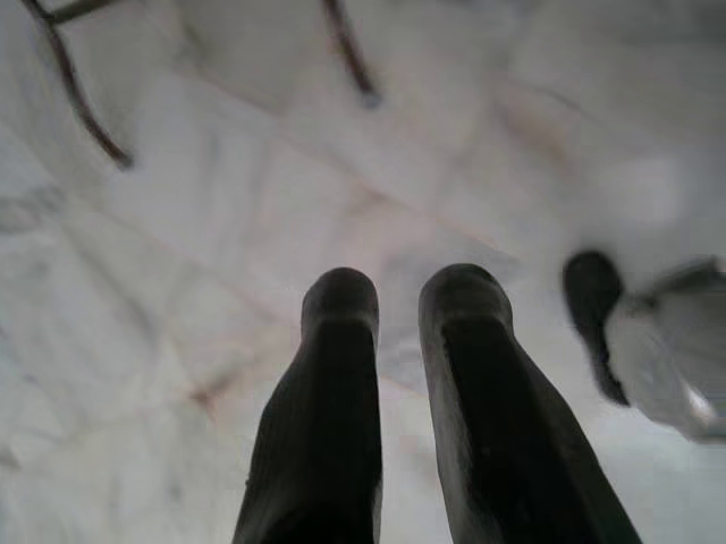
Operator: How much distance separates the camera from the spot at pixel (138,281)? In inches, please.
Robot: Around 32.2 in
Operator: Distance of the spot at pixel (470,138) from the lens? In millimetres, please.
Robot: Around 599 mm
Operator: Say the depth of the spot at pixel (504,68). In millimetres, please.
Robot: Around 582 mm
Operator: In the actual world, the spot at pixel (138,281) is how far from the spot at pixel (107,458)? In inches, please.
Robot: Around 14.5 in
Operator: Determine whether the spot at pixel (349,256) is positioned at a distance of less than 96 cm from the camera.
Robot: Yep
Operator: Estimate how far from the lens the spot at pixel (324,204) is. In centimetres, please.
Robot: Around 67.2 cm
